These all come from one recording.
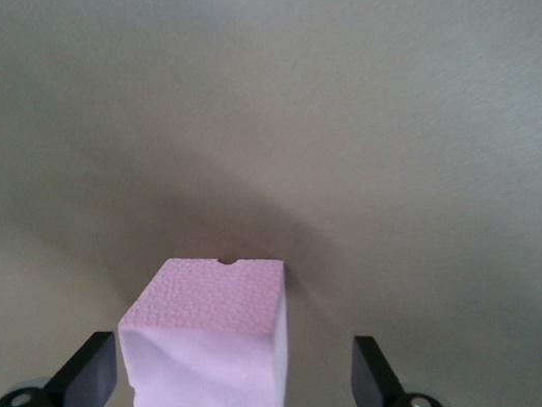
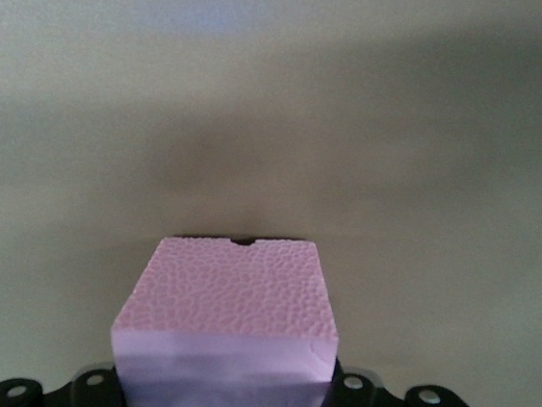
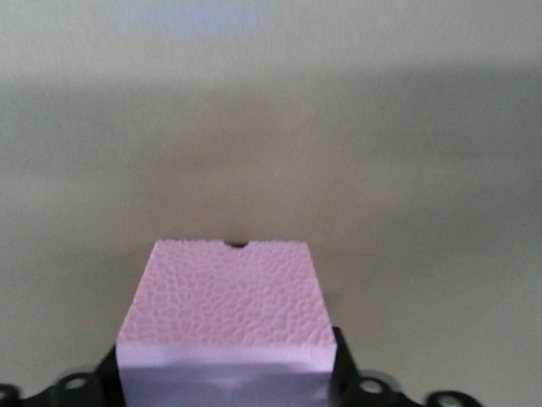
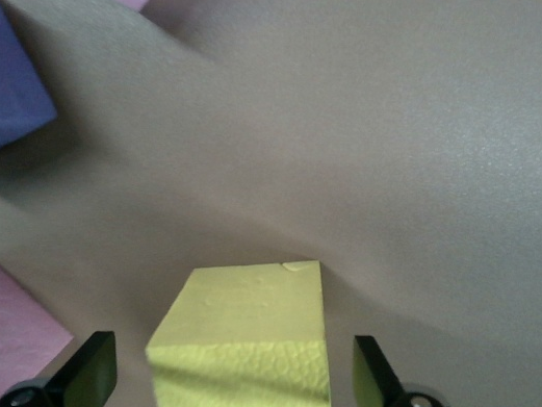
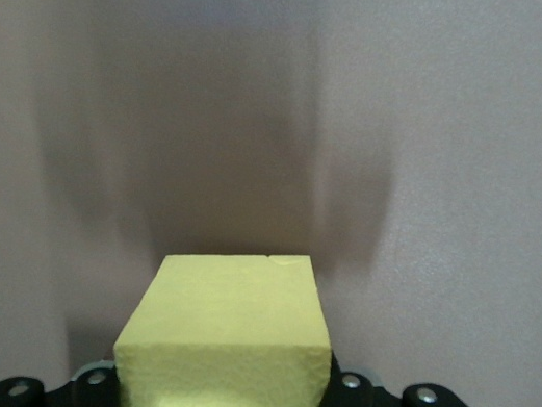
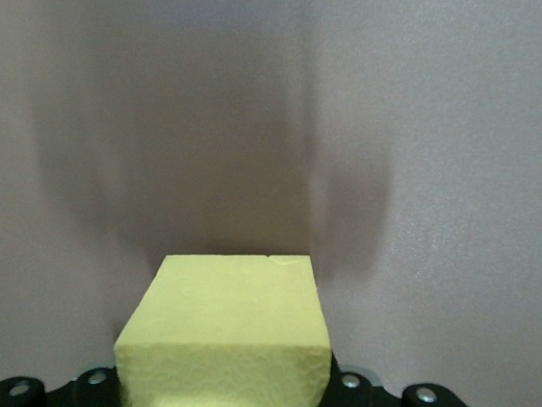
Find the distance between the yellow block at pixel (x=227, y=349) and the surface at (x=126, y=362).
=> Estimated: 2.7 cm.
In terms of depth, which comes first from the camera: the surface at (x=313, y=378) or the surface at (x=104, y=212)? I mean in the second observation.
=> Closer: the surface at (x=313, y=378)
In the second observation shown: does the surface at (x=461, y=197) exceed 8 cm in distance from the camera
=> Yes.
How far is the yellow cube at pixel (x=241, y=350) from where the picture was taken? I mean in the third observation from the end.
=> Roughly 12.7 cm.
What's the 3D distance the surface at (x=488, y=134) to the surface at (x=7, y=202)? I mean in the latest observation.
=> About 20.3 cm.
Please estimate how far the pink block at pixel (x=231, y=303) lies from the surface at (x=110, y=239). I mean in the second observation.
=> 6.8 cm
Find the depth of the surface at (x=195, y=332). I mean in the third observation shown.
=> The camera is 11.2 cm from the surface at (x=195, y=332).
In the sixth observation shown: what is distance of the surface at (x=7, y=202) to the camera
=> Its depth is about 18.2 cm.
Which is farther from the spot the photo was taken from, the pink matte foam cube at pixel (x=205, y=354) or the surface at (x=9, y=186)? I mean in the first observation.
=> The surface at (x=9, y=186) is further away.
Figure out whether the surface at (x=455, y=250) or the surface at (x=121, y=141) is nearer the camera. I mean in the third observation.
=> It's the surface at (x=121, y=141).
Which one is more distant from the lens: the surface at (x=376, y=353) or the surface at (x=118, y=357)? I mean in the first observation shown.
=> the surface at (x=118, y=357)
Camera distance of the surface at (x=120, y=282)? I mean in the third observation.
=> Somewhere near 16.3 cm.
